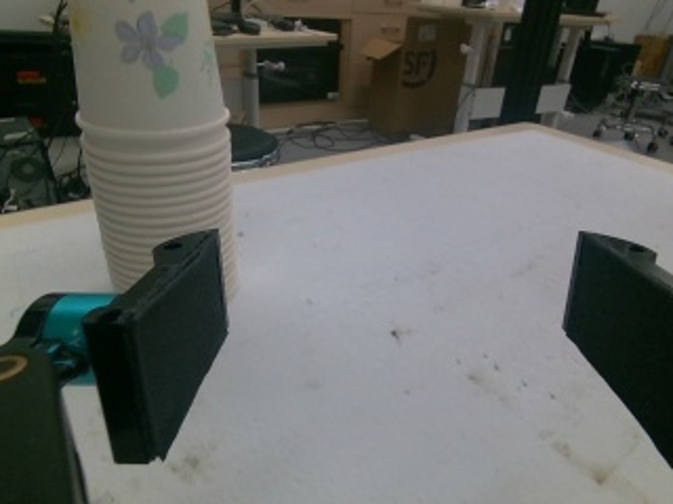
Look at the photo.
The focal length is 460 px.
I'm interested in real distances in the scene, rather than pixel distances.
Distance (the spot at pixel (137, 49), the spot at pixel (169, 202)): 70 millimetres
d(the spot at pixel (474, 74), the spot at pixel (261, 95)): 1196 millimetres
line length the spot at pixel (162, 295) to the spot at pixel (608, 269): 84 millimetres
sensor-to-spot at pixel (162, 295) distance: 76 millimetres
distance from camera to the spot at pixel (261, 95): 2661 millimetres
